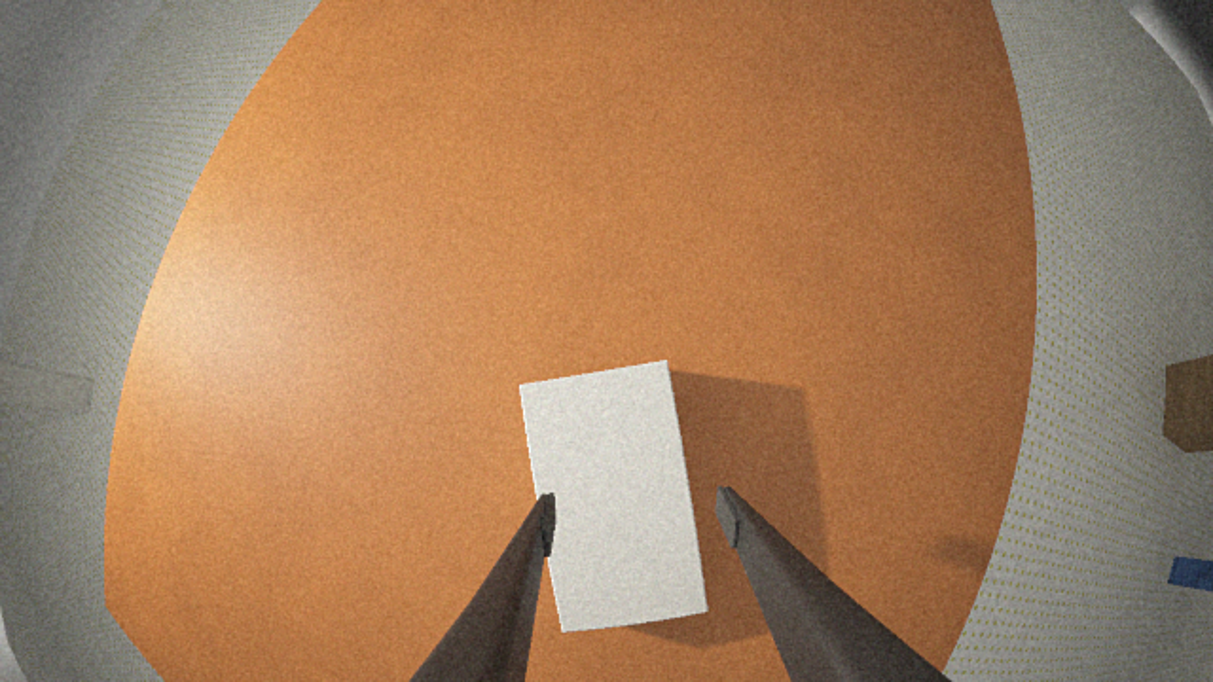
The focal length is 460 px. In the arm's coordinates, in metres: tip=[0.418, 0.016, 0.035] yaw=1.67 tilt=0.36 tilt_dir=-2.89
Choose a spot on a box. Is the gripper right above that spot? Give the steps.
Box: at (615, 497)
Spot straight below the gripper: (635, 487)
Error right in the image ≈ -0.008 m
Error up in the image ≈ -0.004 m
Image right, in the arm's axes = (cos(yaw), sin(yaw)) = (cos(1.67), sin(1.67)) = (-0.099, 0.995)
Image up, in the arm's axes = (-sin(yaw), cos(yaw)) = (-0.995, -0.099)
Move = error right × image right + error up × image up = -0.008 × (-0.099, 0.995) + (-0.004) × (-0.995, -0.099) = (0.005, -0.008) m
New position = tip + move = (0.418, 0.016) + (0.005, -0.008) = (0.423, 0.008) m
Length of the move = √(0.005² + (-0.008)²) = 0.009 m
Lined up (within 0.02 m)? 0.009 < 0.02, so yes
